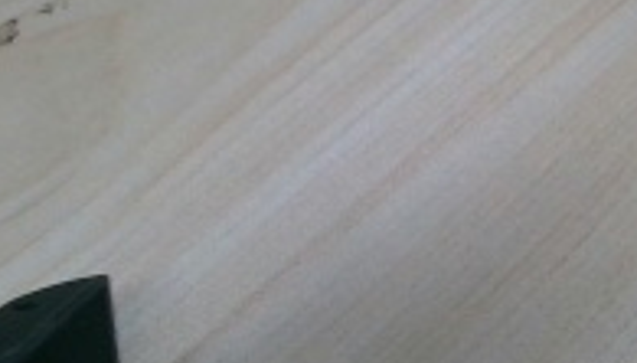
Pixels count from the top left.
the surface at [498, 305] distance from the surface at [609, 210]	25 mm.
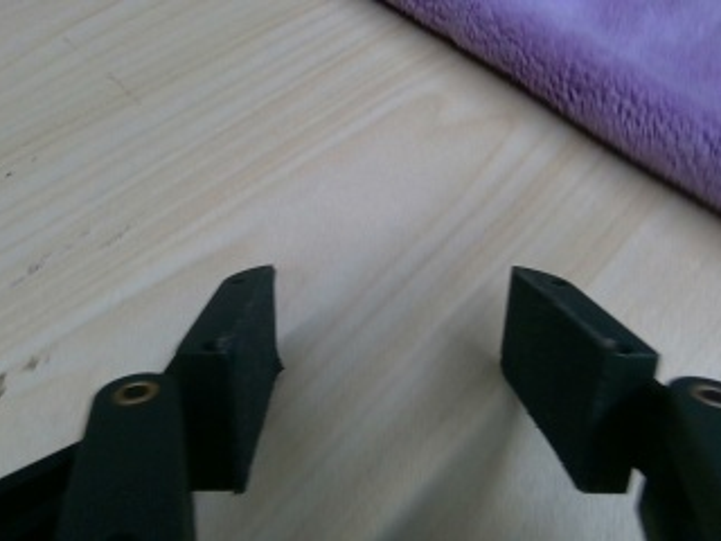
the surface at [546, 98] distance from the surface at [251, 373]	123 mm.
